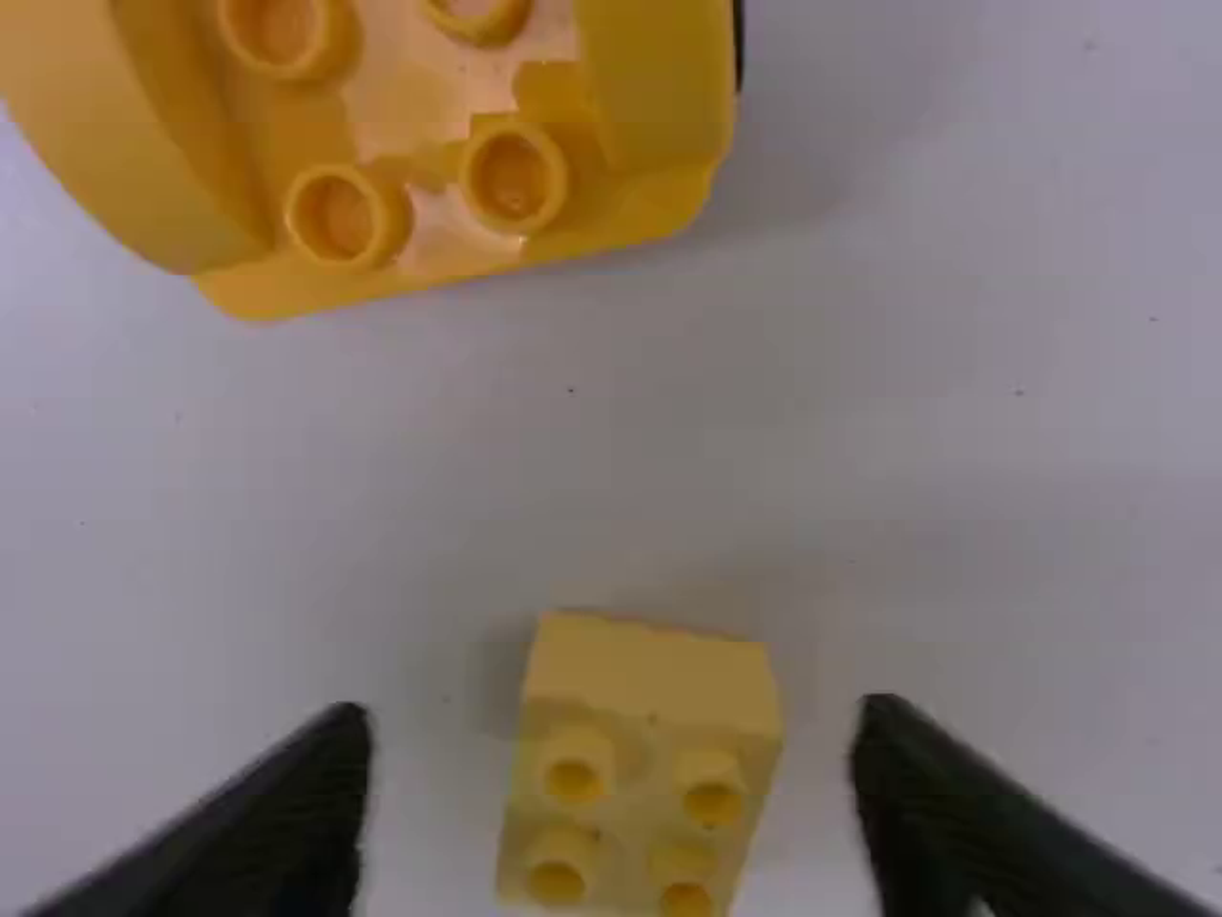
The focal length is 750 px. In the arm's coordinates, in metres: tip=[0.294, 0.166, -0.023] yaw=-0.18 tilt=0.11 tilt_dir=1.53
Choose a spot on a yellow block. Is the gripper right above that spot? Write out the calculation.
Yellow block: at (646, 671)
Going straight down, the gripper lands at: (618, 742)
Gap right in the image: about 0.003 m
Gap up in the image: about 0.009 m
Image right, in the arm's axes = (cos(yaw), sin(yaw)) = (cos(-0.18), sin(-0.18)) = (0.984, -0.179)
Image up, in the arm's axes = (-sin(yaw), cos(yaw)) = (0.179, 0.984)
Move = gap right * image right + gap up * image up = 0.003 * (0.984, -0.179) + 0.009 * (0.179, 0.984) = (0.005, 0.008) m
New position = tip + move = (0.294, 0.166) + (0.005, 0.008) = (0.299, 0.174) m
Distance to move = sqrt(0.005^2 + 0.008^2) = 0.009 m
Lined up (within 0.02 m)? 0.009 < 0.02, so yes
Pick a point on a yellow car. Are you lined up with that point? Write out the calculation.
Yellow car: at (449, 241)
Going straight down, the gripper lands at: (618, 742)
Gap right in the image: about -0.015 m
Gap up in the image: about 0.061 m
Image right, in the arm's axes = (cos(yaw), sin(yaw)) = (cos(-0.18), sin(-0.18)) = (0.984, -0.179)
Image up, in the arm's axes = (-sin(yaw), cos(yaw)) = (0.179, 0.984)
Move = gap right * image right + gap up * image up = -0.015 * (0.984, -0.179) + 0.061 * (0.179, 0.984) = (-0.004, 0.063) m
New position = tip + move = (0.294, 0.166) + (-0.004, 0.063) = (0.290, 0.229) m
Distance to move = sqrt((-0.004)^2 + 0.063^2) = 0.063 m
Lined up (within 0.02 m)? 0.063 >= 0.02, so no
